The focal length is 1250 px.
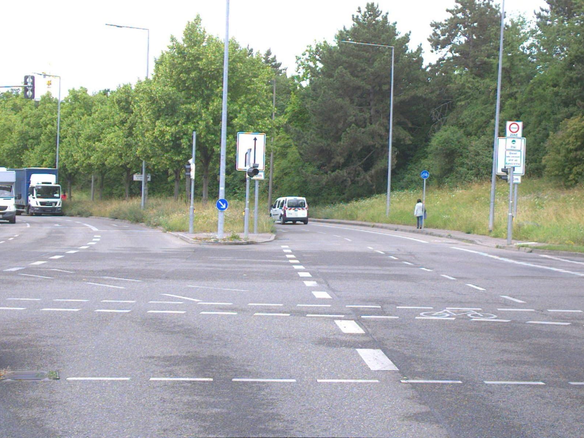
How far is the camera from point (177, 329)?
14.1 m

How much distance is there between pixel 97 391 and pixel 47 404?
29.2 inches

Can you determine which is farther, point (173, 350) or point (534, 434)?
point (173, 350)

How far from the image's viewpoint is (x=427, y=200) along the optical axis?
79.0 m

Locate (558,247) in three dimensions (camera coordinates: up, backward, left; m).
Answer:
(-0.87, -38.56, -8.20)

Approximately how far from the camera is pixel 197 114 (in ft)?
202

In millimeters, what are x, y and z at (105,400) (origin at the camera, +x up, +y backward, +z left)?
(-1342, -9304, 1388)

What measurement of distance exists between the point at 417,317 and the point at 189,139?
45.9 meters

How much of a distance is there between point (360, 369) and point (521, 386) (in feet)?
4.90

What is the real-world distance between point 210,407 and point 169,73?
62.2 metres

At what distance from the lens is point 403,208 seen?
7916 centimetres

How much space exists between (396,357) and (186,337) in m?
2.57

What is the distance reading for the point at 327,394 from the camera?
973 cm

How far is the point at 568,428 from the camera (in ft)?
27.8

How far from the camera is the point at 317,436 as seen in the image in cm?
802

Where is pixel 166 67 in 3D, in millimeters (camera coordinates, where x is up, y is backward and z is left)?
(8636, -71739, 7228)

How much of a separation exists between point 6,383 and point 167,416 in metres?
1.99

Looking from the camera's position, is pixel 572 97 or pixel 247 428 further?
pixel 572 97

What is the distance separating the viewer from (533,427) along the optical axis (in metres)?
8.43

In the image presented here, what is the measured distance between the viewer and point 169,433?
26.5ft

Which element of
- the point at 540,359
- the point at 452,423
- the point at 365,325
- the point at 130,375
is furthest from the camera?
the point at 365,325

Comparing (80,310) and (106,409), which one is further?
(80,310)

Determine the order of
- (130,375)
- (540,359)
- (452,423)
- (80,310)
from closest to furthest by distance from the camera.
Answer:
(452,423), (130,375), (540,359), (80,310)
